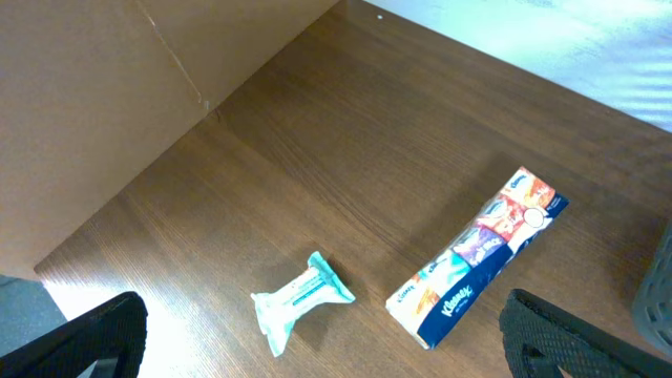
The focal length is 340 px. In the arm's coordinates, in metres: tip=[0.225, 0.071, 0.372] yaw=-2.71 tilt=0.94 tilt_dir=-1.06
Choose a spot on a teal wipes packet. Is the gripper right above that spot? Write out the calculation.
Teal wipes packet: at (302, 299)
Where the gripper would land: (365, 353)
Error right in the picture ≈ -0.076 m
Error up in the picture ≈ 0.060 m
Picture right, in the arm's axes = (cos(yaw), sin(yaw)) = (cos(-2.71), sin(-2.71)) = (-0.908, -0.418)
Picture up, in the arm's axes = (-sin(yaw), cos(yaw)) = (0.418, -0.908)
Move = error right × picture right + error up × picture up = -0.076 × (-0.908, -0.418) + 0.060 × (0.418, -0.908) = (0.094, -0.023) m
Goal = tip + move = (0.225, 0.071) + (0.094, -0.023) = (0.319, 0.048) m
Length of the move = √(0.094² + (-0.023)²) = 0.097 m
Lined up (within 0.02 m)? 0.097 ≥ 0.02, so no
